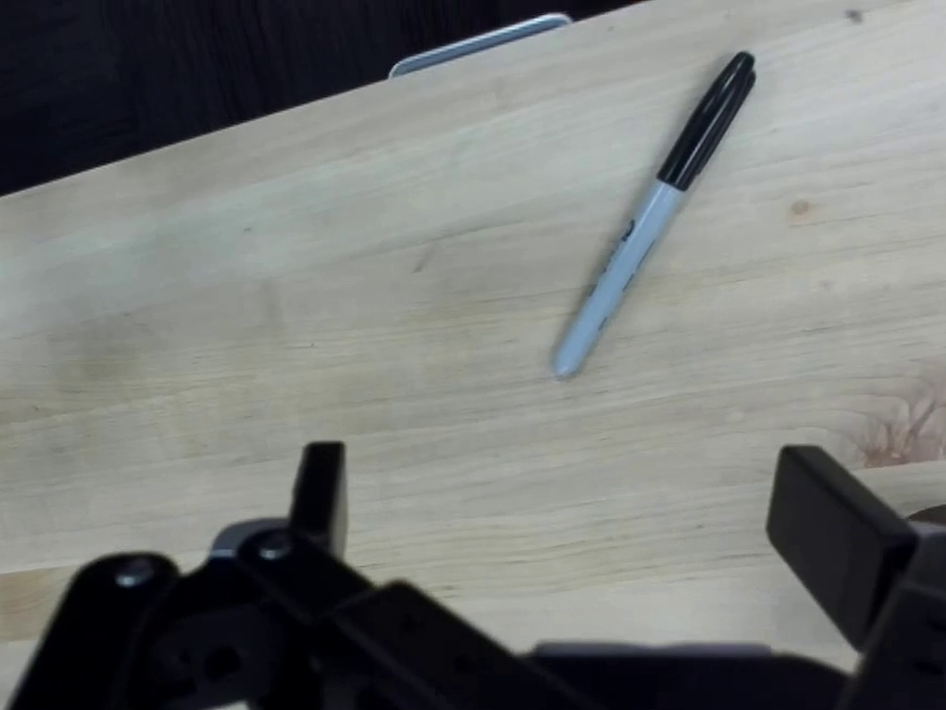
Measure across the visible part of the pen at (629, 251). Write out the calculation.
True size ≈ 14.0 cm
Endpoints: (555, 373), (751, 54)
Size in the image = √((751 - 555)² + (373 - 54)²) = 374 px
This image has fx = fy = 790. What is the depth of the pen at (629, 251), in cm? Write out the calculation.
Distance from the camera = focal length × true size / size in the image = 790 × 14.0 / 374 = 29.6 cm
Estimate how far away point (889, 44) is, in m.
0.280
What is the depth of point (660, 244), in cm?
31.7
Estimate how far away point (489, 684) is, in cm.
8.1
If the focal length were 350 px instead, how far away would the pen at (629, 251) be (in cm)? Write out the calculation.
Distance from the camera = focal length × true size / size in the image = 350 × 14.0 / 374 = 13.1 cm
